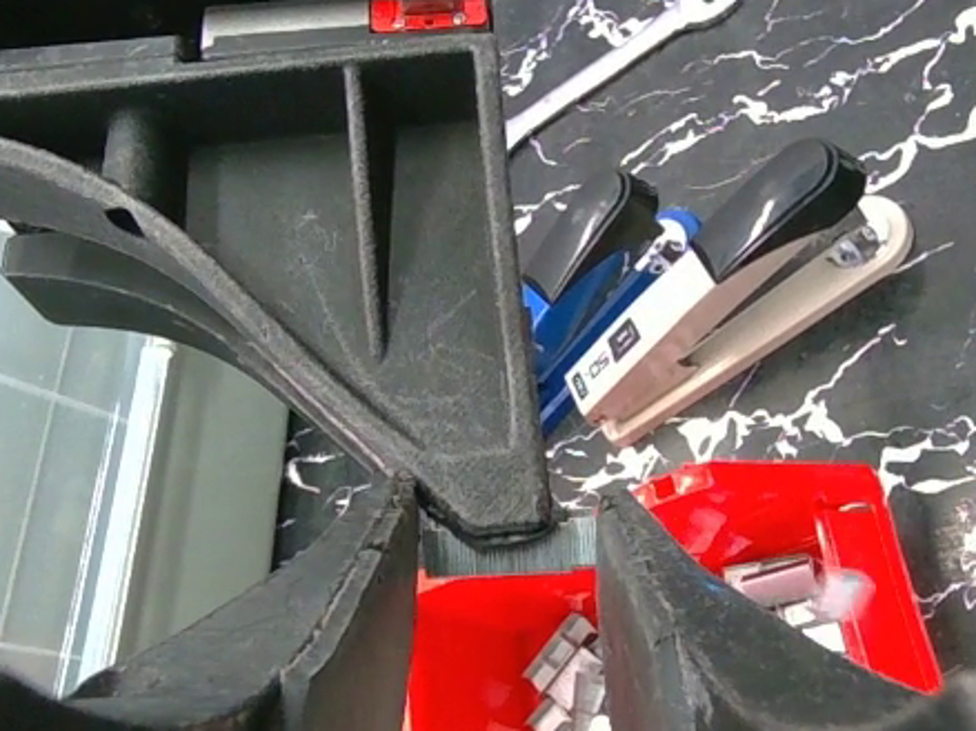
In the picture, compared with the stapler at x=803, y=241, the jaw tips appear lower.
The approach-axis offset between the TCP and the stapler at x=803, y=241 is 193 millimetres.
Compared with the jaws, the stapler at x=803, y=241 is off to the right.
